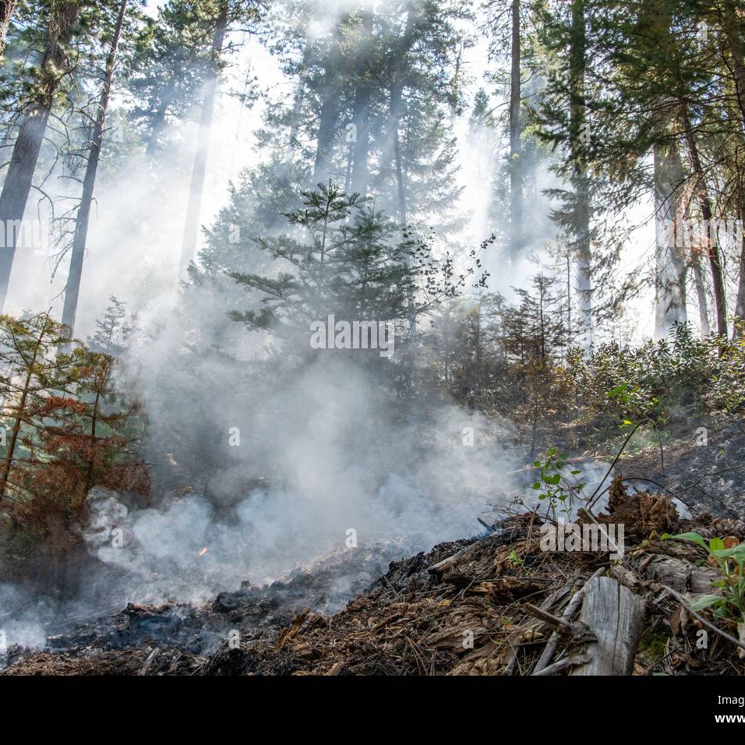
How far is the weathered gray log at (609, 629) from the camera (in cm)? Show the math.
Edges: (614, 579), (601, 675)
Actual size ≈ 36.0 cm
Apparent size = √((614 − 601)² + (675 − 579)²) = 97 px
Focal length ≈ 500 px
Distance from the camera = focal length × actual size / apparent size = 500 × 36.0 / 97 = 185.6 cm
